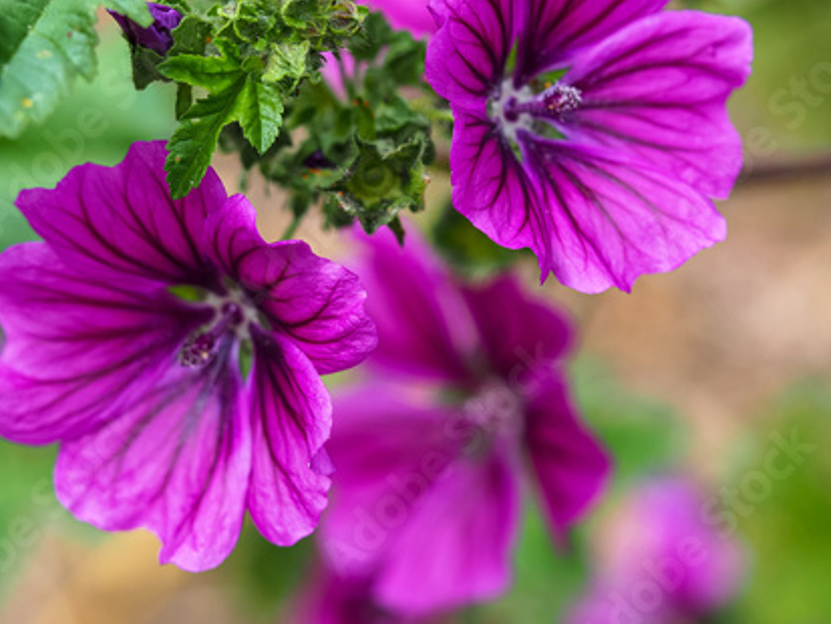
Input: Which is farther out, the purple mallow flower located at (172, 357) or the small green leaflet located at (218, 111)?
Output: The purple mallow flower is further.
